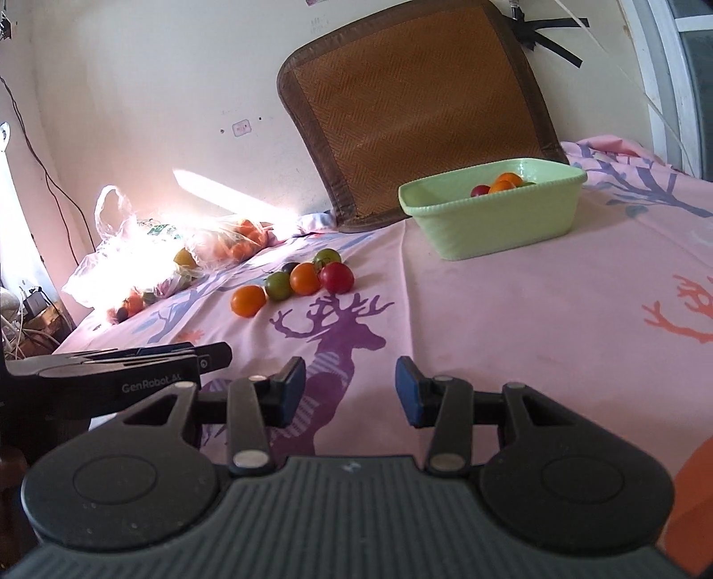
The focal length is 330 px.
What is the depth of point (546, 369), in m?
0.142
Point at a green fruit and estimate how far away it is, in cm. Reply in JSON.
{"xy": [278, 290], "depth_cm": 31.1}
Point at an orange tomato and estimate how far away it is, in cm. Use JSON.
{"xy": [305, 282], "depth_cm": 30.2}
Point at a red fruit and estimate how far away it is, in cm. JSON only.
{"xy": [335, 276], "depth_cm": 28.2}
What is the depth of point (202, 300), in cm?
37.1
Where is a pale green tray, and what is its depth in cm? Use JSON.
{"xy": [464, 226], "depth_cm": 24.8}
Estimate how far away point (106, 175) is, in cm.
58.6
